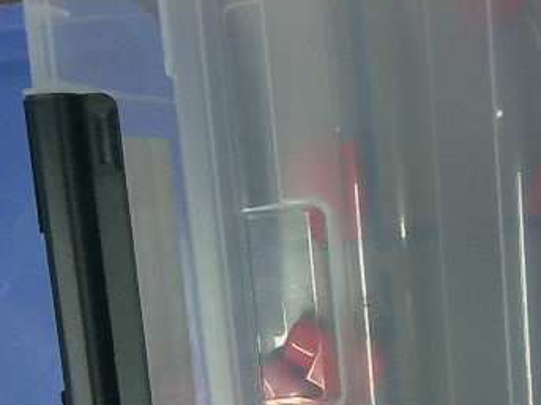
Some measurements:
Of the point at column 117, row 55 and the point at column 275, row 273, the one in front from the camera's view is the point at column 117, row 55.
Of the point at column 51, row 182 and the point at column 43, row 333, nearest the camera position is the point at column 51, row 182.
Straight-line distance, the point at column 358, row 136 to the point at column 275, row 273: 98 millimeters.
From where the picture was taken, the point at column 358, row 136 is about 439 millimeters away.
Seen from the camera, the point at column 458, row 134 lies at a depth of 429 millimeters.
